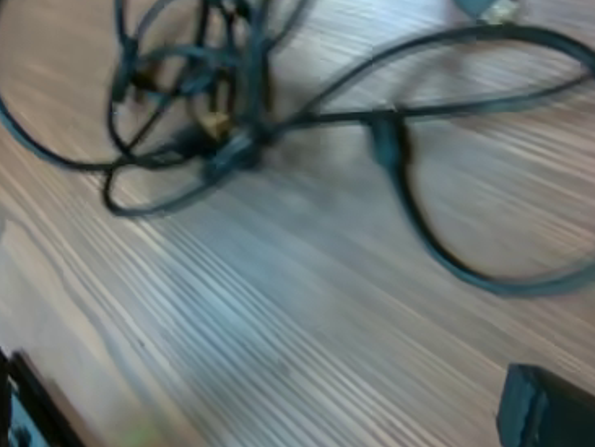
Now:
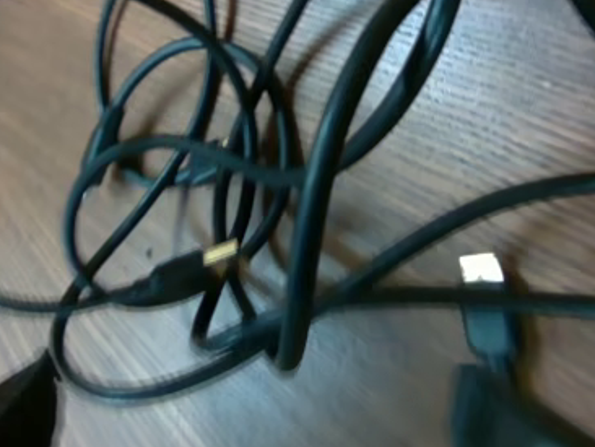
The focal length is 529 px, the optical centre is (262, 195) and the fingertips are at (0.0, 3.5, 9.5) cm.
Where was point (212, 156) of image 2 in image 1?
[205, 57]
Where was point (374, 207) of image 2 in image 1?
[311, 81]
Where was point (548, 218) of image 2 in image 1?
[413, 71]
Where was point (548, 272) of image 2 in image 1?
[416, 104]
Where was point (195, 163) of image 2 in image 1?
[194, 75]
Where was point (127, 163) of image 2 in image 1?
[144, 85]
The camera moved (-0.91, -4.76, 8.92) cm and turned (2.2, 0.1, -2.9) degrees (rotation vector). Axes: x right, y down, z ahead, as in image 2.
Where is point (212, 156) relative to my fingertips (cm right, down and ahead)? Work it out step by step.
In image 1: (205, 57)
Lens distortion: small
Without the rotation = (205, 57) rotated by (-2.2, -0.1, 2.9) degrees = (211, 76)
Parallax in y = 76 - 156 = -80 px
Pixels from centre = 76 - 195 = -119 px
Depth = (focal length × move down - pixels from centre × move ahead) / parallax = (529 × (-4.76) - (-119) × 8.92) / (-80) = (-2518.04 - (-1061.48)) / (-80) = -1456.56 / (-80) = 18.2 cm
Right of the camera = (x - centre x) × depth / focal length = (212 - 262) × 18.2 / 529 = -1.7 cm
Down from the camera = (y - centre y) × depth / focal length = (156 - 195) × 18.2 / 529 = -1.3 cm
From the fingertips = (right, down, depth) - fingertips = (-1.7, -1.3, 18.2) - (0.0, 3.5, 9.5) = (-1.7, -4.8, 8.7) cm
Between the fingers? no
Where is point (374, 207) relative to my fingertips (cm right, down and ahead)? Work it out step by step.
In image 1: (311, 81)
Lens distortion: small
Without the rotation = (311, 81) rotated by (-2.2, -0.1, 2.9) degrees = (315, 105)
Parallax in y = 105 - 207 = -102 px
Pixels from centre = 105 - 195 = -90 px
Depth = (focal length × move down - pixels from centre × move ahead) / parallax = (529 × (-4.76) - (-90) × 8.92) / (-102) = (-2518.04 - (-802.8)) / (-102) = -1715.24 / (-102) = 16.8 cm
Right of the camera = (x - centre x) × depth / focal length = (374 - 262) × 16.8 / 529 = 3.6 cm
Down from the camera = (y - centre y) × depth / focal length = (207 - 195) × 16.8 / 529 = 0.4 cm
From the fingertips = (right, down, depth) - fingertips = (3.6, 0.4, 16.8) - (0.0, 3.5, 9.5) = (3.6, -3.1, 7.3) cm
Between the fingers? no
